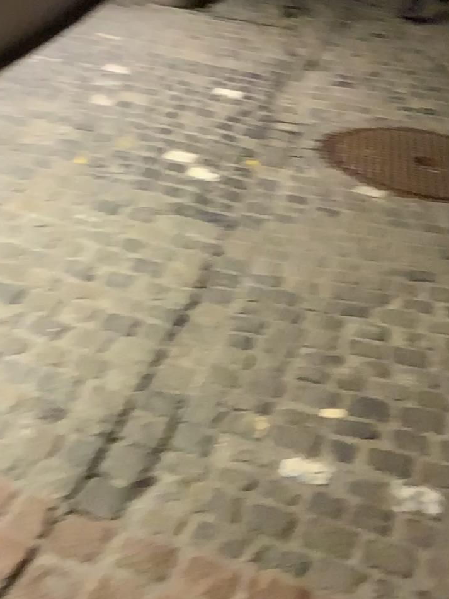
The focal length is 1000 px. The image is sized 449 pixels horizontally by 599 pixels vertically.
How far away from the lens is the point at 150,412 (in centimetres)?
211

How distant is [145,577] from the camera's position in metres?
1.69

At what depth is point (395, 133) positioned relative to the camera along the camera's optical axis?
3.93 m

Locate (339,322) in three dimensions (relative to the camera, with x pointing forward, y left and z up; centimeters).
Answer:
(255, -29, -6)

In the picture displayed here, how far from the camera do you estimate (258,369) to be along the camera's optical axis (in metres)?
2.31

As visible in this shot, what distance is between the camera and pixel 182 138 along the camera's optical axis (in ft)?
11.7

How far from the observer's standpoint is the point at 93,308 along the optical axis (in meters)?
2.44

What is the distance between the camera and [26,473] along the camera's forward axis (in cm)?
187

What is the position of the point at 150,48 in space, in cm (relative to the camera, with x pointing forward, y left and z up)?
(448, 34, 113)

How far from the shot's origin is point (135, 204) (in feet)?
9.92

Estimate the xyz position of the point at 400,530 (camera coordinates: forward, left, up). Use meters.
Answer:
(1.88, -0.32, -0.43)

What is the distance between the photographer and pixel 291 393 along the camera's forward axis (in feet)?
7.34
